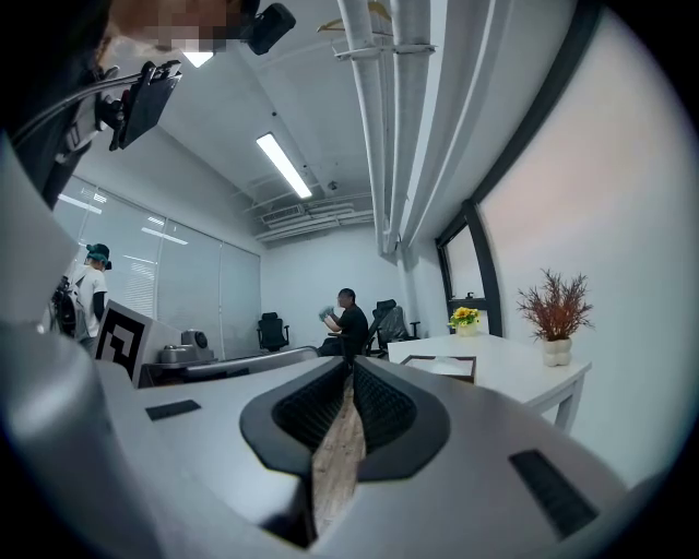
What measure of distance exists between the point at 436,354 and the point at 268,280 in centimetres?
377.9

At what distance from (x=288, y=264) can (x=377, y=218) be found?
250.4cm

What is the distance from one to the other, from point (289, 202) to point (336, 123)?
2037 millimetres

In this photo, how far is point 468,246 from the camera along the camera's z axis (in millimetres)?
1426

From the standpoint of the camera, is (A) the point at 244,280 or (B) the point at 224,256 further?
(A) the point at 244,280

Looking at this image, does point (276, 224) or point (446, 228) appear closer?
point (446, 228)

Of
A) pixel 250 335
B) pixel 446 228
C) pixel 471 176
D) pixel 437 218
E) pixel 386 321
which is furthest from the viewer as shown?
pixel 250 335

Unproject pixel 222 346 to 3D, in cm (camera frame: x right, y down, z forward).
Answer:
(-216.9, 118.5, 230.9)

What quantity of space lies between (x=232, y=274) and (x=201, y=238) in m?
0.880

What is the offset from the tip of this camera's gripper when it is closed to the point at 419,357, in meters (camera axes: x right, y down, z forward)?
(0.227, 0.194, 0.352)

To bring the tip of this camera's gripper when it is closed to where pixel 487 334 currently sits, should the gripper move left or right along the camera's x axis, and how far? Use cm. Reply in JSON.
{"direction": "right", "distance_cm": 80.8}

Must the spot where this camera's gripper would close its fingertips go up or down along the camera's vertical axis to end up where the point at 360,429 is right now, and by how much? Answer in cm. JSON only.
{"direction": "down", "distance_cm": 123.0}

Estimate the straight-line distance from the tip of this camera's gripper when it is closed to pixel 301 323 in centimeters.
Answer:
356.3

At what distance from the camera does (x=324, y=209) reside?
3.218 m

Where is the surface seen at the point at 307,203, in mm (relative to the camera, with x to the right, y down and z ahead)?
(-863, -1551, 3234)

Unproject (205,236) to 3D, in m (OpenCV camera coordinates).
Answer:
(-2.423, -0.702, 2.247)

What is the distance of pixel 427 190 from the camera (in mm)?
1396

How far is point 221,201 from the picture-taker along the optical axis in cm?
251.6

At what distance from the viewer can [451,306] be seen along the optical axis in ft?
6.340

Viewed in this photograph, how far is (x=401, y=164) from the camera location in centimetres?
106.0

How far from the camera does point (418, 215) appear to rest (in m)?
1.884

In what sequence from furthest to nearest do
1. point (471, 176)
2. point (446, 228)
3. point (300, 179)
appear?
point (300, 179), point (446, 228), point (471, 176)

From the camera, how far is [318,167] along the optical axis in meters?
2.396

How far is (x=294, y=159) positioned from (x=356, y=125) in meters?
1.155

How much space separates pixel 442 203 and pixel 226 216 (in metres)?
3.528

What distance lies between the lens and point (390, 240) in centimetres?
260.1

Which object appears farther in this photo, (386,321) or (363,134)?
(386,321)
